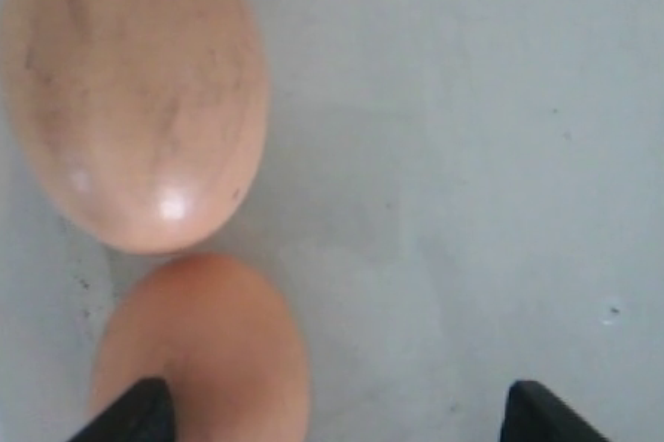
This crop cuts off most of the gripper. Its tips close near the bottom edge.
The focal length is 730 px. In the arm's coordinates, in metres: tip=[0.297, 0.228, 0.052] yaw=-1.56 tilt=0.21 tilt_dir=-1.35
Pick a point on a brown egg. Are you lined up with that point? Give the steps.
Brown egg: pixel (204, 325)
Where the gripper would land: (291, 301)
Gap right in the image ≈ -0.021 m
Gap up in the image ≈ 0.010 m (as if seen from straight overhead; perspective puts the point's pixel below the landing spot)
Image right, in the arm's axes = (cos(yaw), sin(yaw)) = (cos(-1.56), sin(-1.56)) = (0.011, -1.000)
Image up, in the arm's axes = (-sin(yaw), cos(yaw)) = (1.000, 0.011)
Move = gap right × image right + gap up × image up = -0.021 × (0.011, -1.000) + 0.010 × (1.000, 0.011) = (0.010, 0.021) m
Target = tip + move = (0.297, 0.228) + (0.010, 0.021) = (0.307, 0.249) m
Distance to move = √(0.010² + 0.021²) = 0.023 m
Lined up (within 0.02 m)? 0.023 ≥ 0.02, so no
